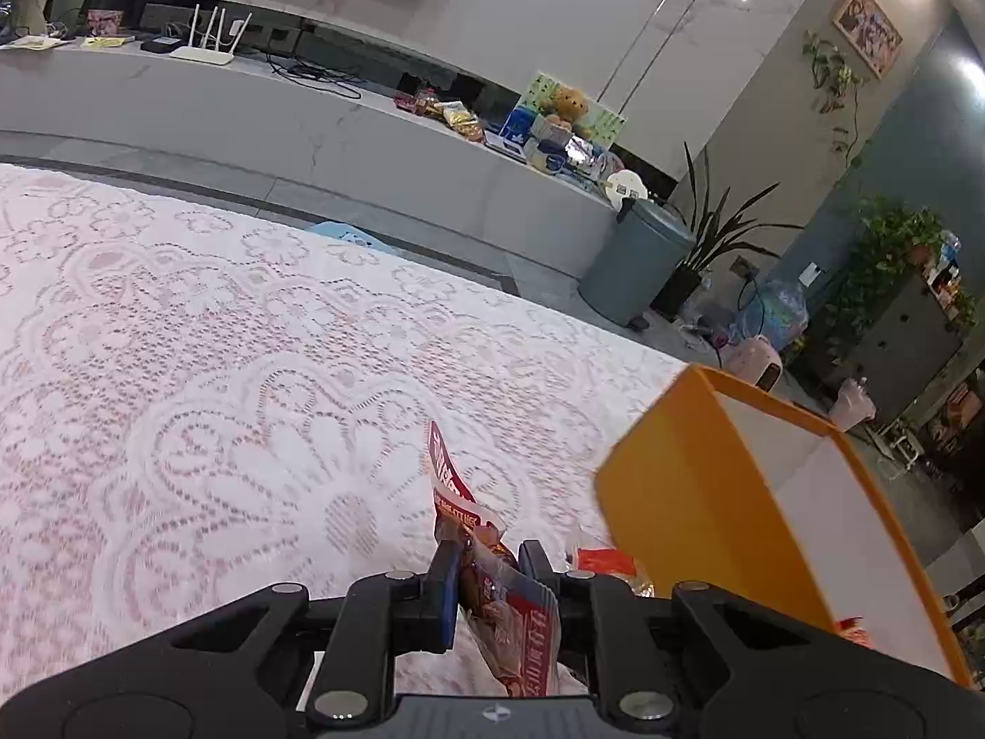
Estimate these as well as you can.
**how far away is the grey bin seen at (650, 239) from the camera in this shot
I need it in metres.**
Its depth is about 1.488 m.

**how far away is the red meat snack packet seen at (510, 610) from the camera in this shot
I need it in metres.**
Its depth is about 0.122 m.

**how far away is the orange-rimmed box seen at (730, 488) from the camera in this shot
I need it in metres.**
Its depth is about 0.256 m.

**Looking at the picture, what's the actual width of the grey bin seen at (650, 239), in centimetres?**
roughly 23.1 cm

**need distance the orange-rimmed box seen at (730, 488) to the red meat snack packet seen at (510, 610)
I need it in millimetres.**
Looks like 180 mm.

